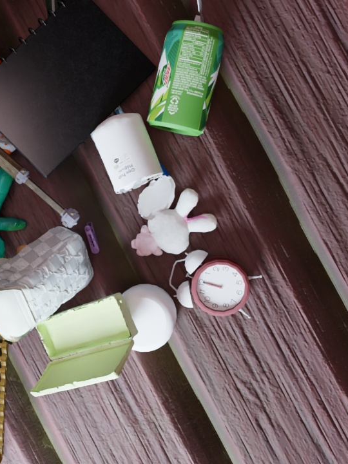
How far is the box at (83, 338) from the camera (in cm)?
86.4
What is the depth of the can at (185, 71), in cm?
83.1
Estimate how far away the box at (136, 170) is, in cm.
85.4
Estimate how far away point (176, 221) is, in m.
0.857
